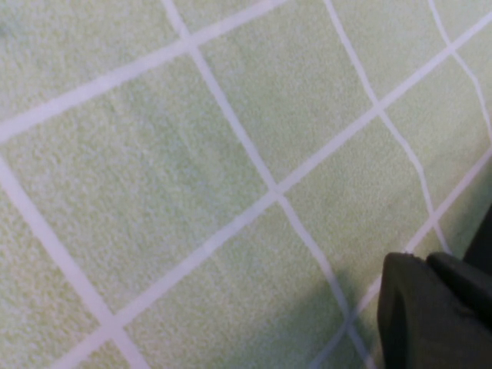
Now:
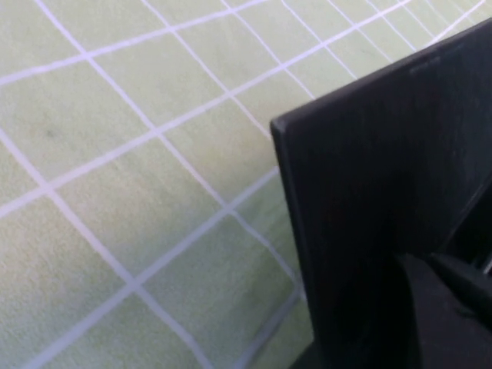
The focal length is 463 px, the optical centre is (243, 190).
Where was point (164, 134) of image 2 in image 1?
[202, 48]
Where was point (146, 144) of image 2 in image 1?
[169, 67]
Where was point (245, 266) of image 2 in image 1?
[283, 291]
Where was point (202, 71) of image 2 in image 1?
out of view
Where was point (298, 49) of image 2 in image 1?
out of view
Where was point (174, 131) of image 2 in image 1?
[220, 44]
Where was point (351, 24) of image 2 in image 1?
out of view
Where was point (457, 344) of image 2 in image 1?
on the gripper
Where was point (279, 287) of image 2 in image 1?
[323, 323]
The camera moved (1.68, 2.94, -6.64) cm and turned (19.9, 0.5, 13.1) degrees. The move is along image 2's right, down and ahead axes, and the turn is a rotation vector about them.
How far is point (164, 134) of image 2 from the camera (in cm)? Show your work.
Match in image 1: (202, 48)
Lens distortion: small
Without the rotation = (202, 48) rotated by (-19.9, -0.5, -13.1) degrees = (188, 224)
Shift in y = 224 - 134 = 90 px
Pixels from centre = 224 - 190 = 34 px
Depth = (focal length · move down - pixels from centre · move ahead) / shift = (463 · 2.94 - 34 · (-6.64)) / 90 = (1361.22 - (-225.76)) / 90 = 1586.98 / 90 = 17.6 cm
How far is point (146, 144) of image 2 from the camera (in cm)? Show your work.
Match in image 1: (169, 67)
Lens distortion: small
Without the rotation = (169, 67) rotated by (-19.9, -0.5, -13.1) degrees = (159, 249)
Shift in y = 249 - 144 = 105 px
Pixels from centre = 249 - 190 = 59 px
Depth = (focal length · move down - pixels from centre · move ahead) / shift = (463 · 2.94 - 59 · (-6.64)) / 105 = (1361.22 - (-391.76)) / 105 = 1752.98 / 105 = 16.7 cm
